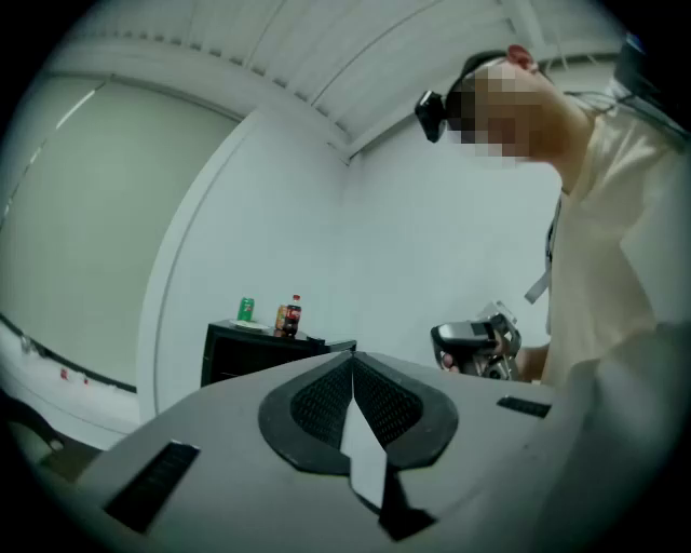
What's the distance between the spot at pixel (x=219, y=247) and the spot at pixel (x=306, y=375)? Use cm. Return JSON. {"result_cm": 93.7}
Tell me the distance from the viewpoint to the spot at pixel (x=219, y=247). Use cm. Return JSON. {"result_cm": 72.0}
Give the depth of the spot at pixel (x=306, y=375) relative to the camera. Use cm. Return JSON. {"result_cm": 7.5}
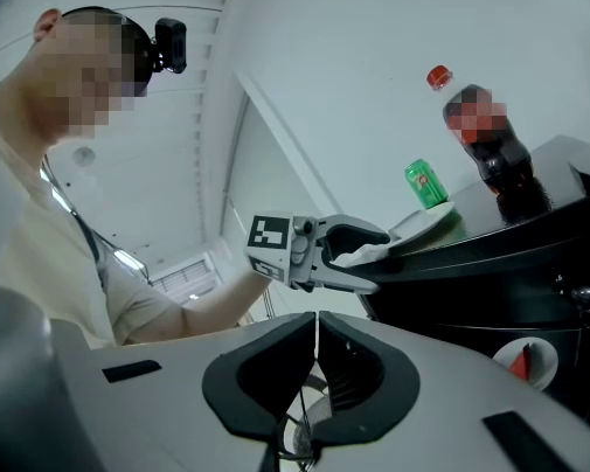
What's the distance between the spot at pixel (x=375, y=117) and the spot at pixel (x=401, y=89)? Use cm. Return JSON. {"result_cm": 12.3}
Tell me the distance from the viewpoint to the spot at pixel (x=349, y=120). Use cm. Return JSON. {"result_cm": 55.4}
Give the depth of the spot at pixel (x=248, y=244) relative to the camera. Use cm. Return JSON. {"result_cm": 22.7}
